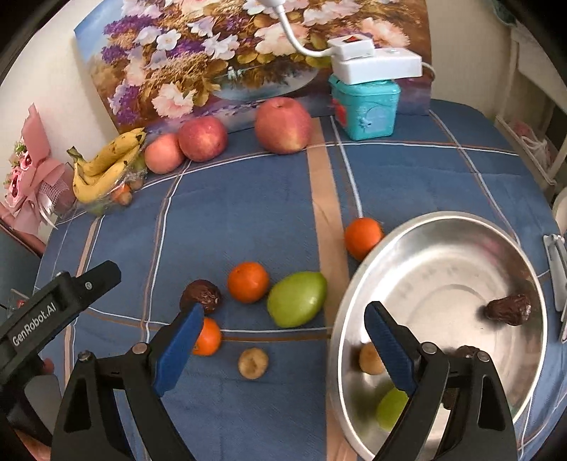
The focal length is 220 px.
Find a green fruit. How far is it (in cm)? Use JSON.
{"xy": [298, 296], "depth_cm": 15.5}
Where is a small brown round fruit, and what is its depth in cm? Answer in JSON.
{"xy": [252, 362], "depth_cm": 14.8}
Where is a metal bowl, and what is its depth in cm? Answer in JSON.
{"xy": [434, 271], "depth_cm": 16.5}
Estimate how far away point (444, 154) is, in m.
0.224
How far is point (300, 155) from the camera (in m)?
0.261
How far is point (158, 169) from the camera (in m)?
0.305
